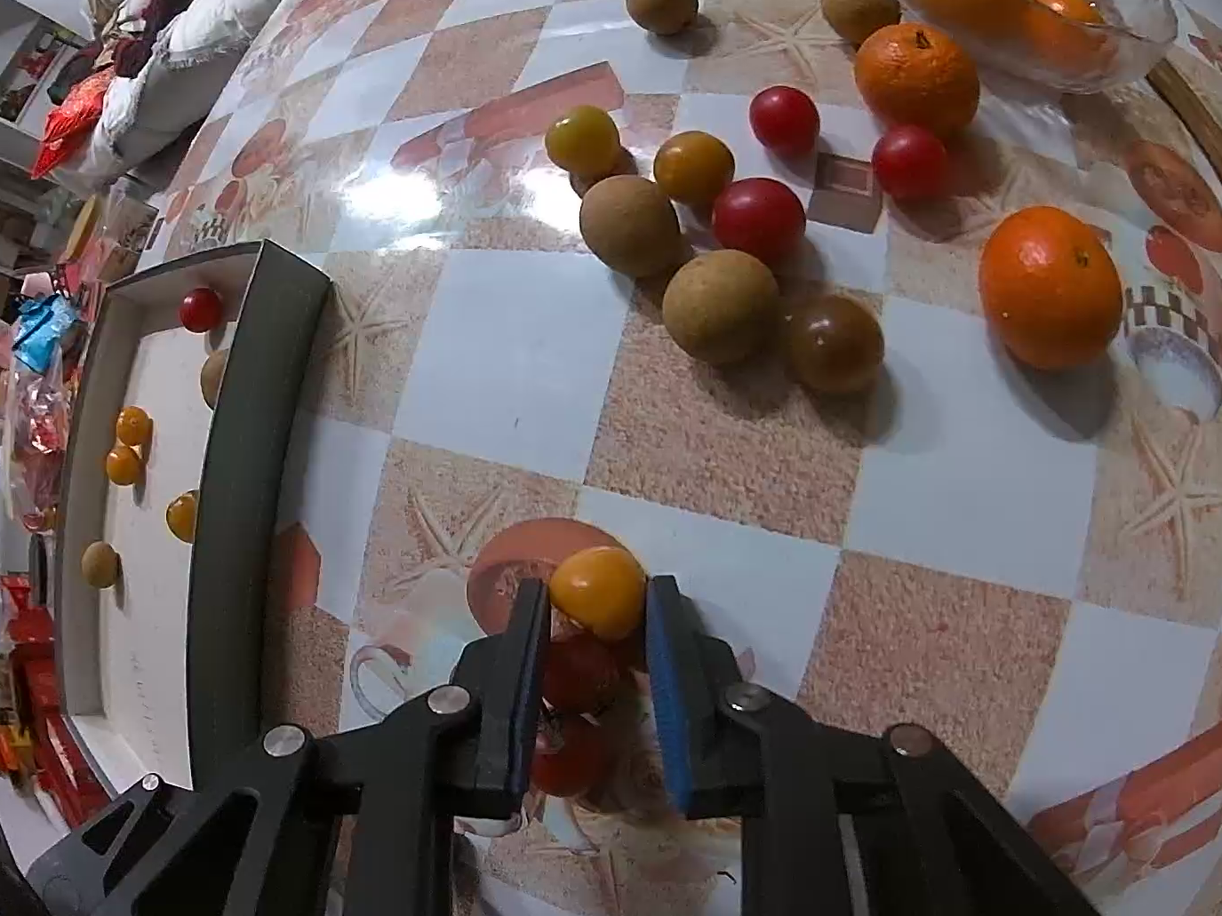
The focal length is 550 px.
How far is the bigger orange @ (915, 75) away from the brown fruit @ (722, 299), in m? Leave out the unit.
0.085
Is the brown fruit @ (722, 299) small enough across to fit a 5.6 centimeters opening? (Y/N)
Y
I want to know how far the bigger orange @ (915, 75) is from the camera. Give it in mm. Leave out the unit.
95
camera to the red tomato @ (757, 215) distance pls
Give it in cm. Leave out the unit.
11.4
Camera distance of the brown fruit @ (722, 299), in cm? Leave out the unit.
11.1
